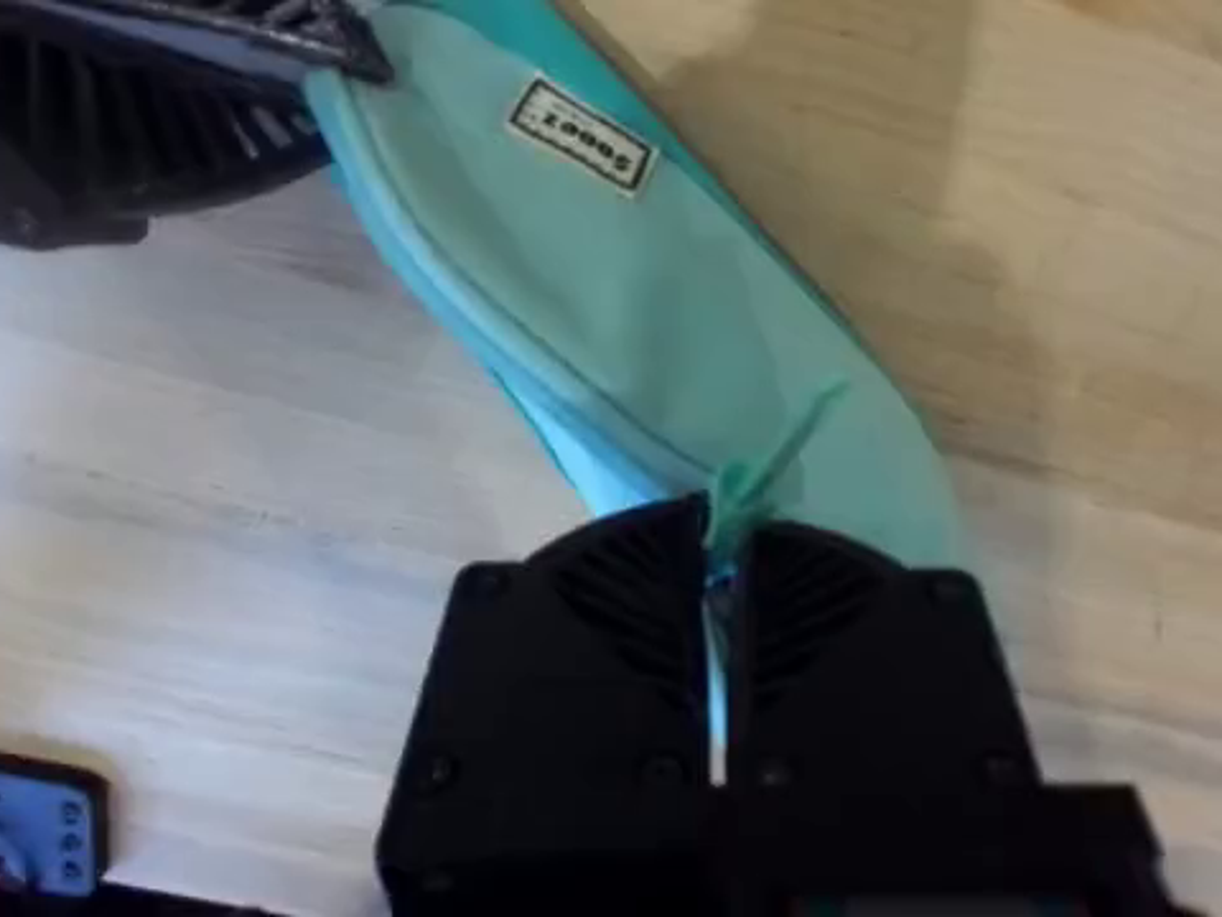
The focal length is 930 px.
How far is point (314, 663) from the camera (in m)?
0.36
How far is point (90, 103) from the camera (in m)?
0.19
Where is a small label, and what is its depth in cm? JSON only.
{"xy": [553, 118], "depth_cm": 21.2}
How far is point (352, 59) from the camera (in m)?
0.18
